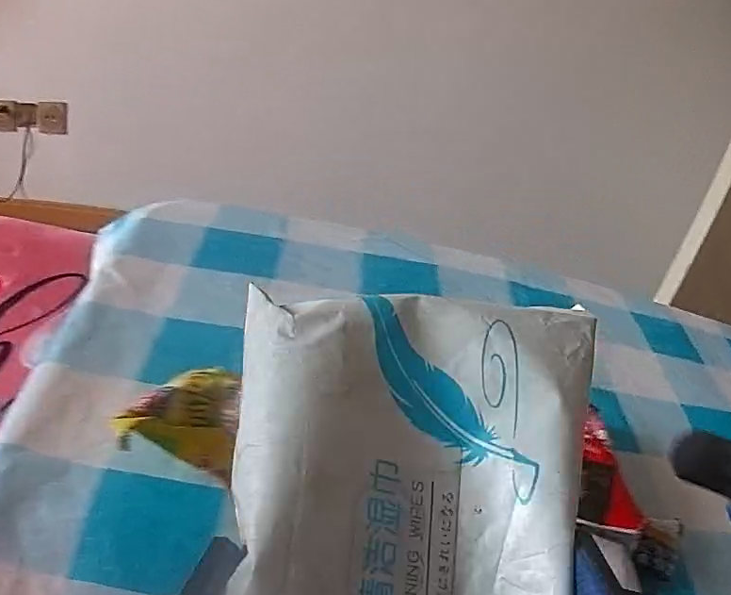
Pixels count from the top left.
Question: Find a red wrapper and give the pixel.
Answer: 603,479

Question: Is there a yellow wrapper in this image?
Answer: Yes

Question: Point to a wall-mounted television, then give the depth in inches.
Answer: Not in frame

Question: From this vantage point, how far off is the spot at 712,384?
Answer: Approximately 15.2 inches

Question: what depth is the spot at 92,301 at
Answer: Approximately 12.3 inches

